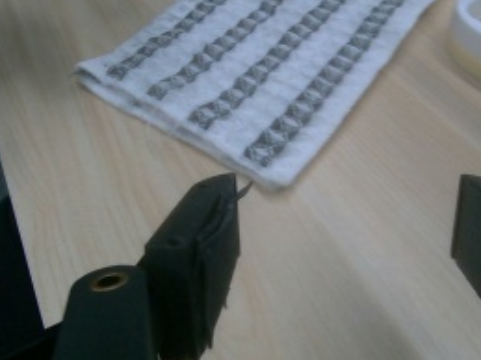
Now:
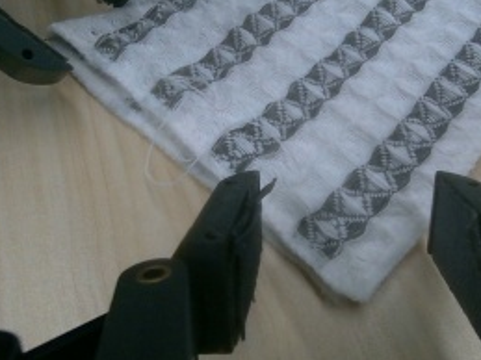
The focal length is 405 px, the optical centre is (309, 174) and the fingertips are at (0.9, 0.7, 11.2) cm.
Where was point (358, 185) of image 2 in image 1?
[279, 127]
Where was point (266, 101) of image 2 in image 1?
[220, 90]
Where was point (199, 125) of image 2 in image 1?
[179, 106]
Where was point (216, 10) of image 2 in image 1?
[185, 44]
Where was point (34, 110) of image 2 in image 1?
[68, 116]
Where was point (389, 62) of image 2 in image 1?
[295, 61]
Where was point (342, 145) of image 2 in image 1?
[268, 107]
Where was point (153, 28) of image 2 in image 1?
[144, 59]
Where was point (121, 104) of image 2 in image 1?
[127, 105]
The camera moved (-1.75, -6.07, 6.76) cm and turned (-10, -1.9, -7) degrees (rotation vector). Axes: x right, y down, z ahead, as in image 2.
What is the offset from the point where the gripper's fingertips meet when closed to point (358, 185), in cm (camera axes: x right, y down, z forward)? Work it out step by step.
In image 1: (279, 127)
Lens distortion: small
Corrected for the turn = (279, 127) rotated by (10, 1.9, 7) degrees = (302, 51)
Shift in y = 51 − 185 = -134 px
Pixels from centre = 51 − 174 = -123 px
Depth = (focal length × move down − pixels from centre × move ahead) ÷ shift = (405 × (-6.07) − (-123) × 6.76) ÷ (-134) = (-2458.35 − (-831.48)) ÷ (-134) = -1626.87 ÷ (-134) = 12.1 cm
Right of the camera = (x − centre x) × depth ÷ focal length = (358 − 309) × 12.1 ÷ 405 = 1.5 cm
Down from the camera = (y − centre y) × depth ÷ focal length = (185 − 174) × 12.1 ÷ 405 = 0.3 cm
Offset = (right, down, depth) − fingertips = (1.5, 0.3, 12.1) − (0.9, 0.7, 11.2) = (0.6, -0.4, 0.9) cm
Is that point where the fingertips would close? maybe
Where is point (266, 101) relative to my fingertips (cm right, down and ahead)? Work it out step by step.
In image 1: (220, 90)
Lens distortion: small
Corrected for the turn = (220, 90) rotated by (10, 1.9, 7) degrees = (245, 3)
Shift in y = 3 − 101 = -98 px
Pixels from centre = 3 − 174 = -171 px
Depth = (focal length × move down − pixels from centre × move ahead) ÷ shift = (405 × (-6.07) − (-171) × 6.76) ÷ (-98) = (-2458.35 − (-1155.96)) ÷ (-98) = -1302.39 ÷ (-98) = 13.3 cm
Right of the camera = (x − centre x) × depth ÷ focal length = (266 − 309) × 13.3 ÷ 405 = -1.4 cm
Down from the camera = (y − centre y) × depth ÷ focal length = (101 − 174) × 13.3 ÷ 405 = -2.4 cm
Offset = (right, down, depth) − fingertips = (-1.4, -2.4, 13.3) − (0.9, 0.7, 11.2) = (-2.3, -3.1, 2.1) cm
Is that point where the fingertips would close? no
